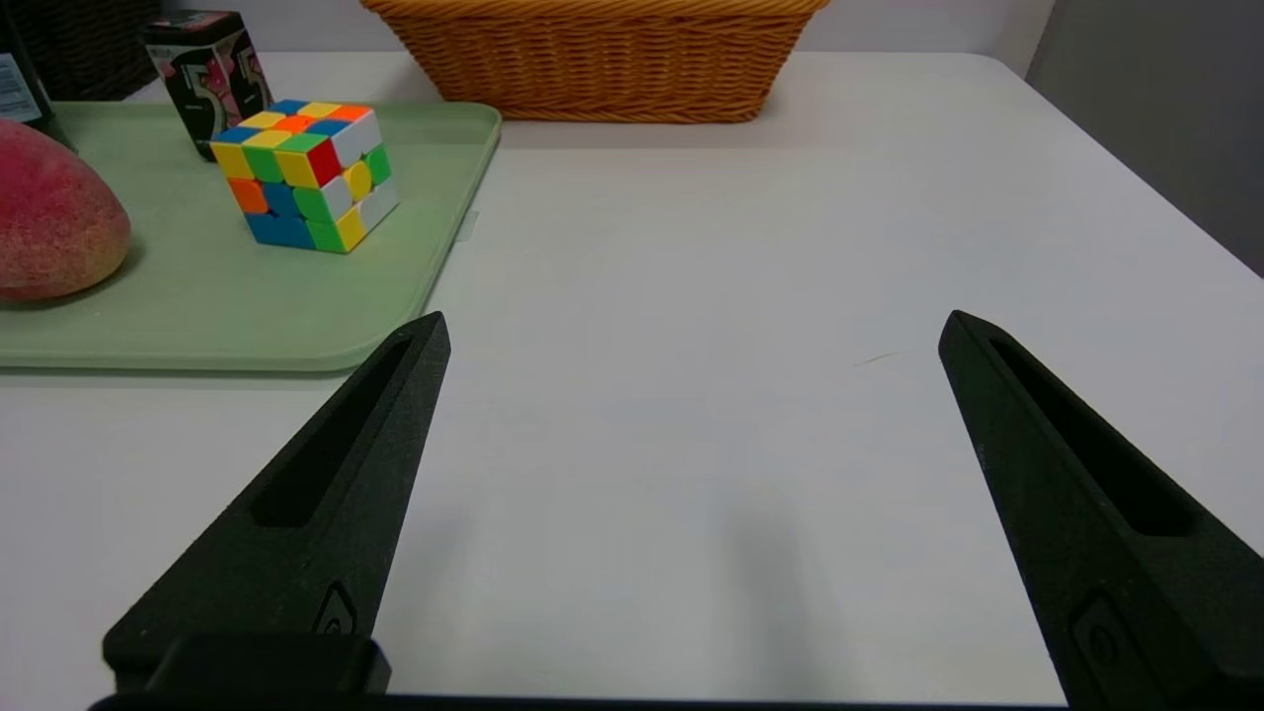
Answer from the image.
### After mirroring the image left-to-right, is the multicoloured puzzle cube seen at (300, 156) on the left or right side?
right

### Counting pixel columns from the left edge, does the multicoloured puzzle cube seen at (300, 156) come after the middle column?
no

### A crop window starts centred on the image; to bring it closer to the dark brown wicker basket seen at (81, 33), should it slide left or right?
left

